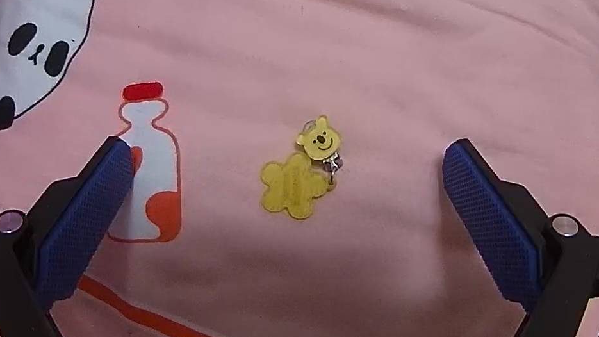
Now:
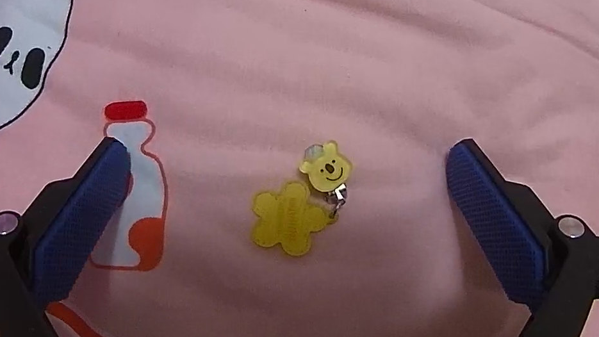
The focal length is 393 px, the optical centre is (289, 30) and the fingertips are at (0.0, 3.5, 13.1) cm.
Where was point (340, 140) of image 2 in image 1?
[332, 116]
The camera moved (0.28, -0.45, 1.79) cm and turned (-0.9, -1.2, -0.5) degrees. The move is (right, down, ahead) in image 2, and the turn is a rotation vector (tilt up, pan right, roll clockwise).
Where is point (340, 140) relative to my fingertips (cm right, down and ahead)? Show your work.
In image 1: (332, 116)
Lens distortion: small
Corrected for the turn = (332, 116) rotated by (0.9, 1.2, 0.5) degrees = (339, 110)
Disparity in y = 110 - 140 = -30 px
Pixels from centre = 110 - 30 = 80 px
Depth = (focal length * move down - pixels from centre * move ahead) / disparity = (393 * (-0.45) - 80 * 1.79) / (-30) = (-176.85 - 143.2) / (-30) = -320.05 / (-30) = 10.7 cm
Right of the camera = (x - centre x) * depth / focal length = (340 - 289) * 10.7 / 393 = 1.4 cm
Down from the camera = (y - centre y) * depth / focal length = (140 - 30) * 10.7 / 393 = 3.0 cm
From the fingertips = (right, down, depth) - fingertips = (1.4, 3.0, 10.7) - (0.0, 3.5, 13.1) = (1.4, -0.5, -2.4) cm
Would the fingertips close on that exact spot? maybe
